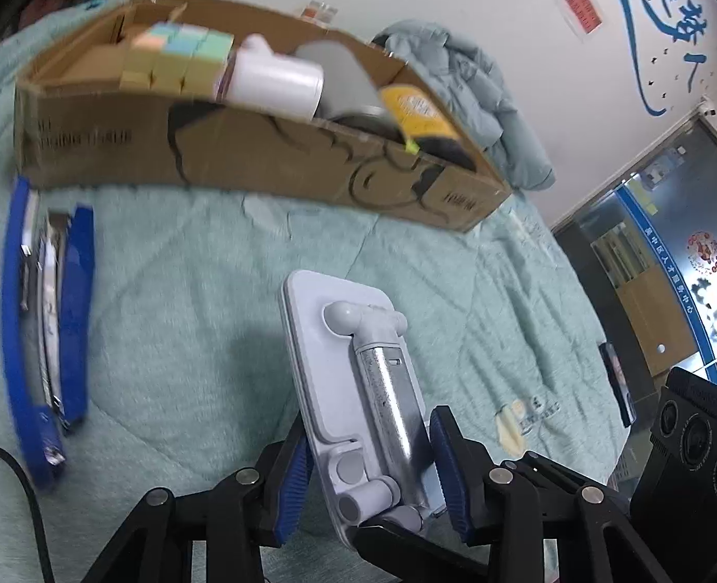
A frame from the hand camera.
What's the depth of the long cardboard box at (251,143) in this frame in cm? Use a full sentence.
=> In this image, the depth of the long cardboard box at (251,143) is roughly 17.9 centimeters.
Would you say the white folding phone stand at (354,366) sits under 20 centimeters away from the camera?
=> Yep.
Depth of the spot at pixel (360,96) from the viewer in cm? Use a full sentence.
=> Relative to the camera, the spot at pixel (360,96) sits at a depth of 20.6 centimeters.
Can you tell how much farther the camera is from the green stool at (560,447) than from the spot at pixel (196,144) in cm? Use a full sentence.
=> No green stool in view, so I can't say.
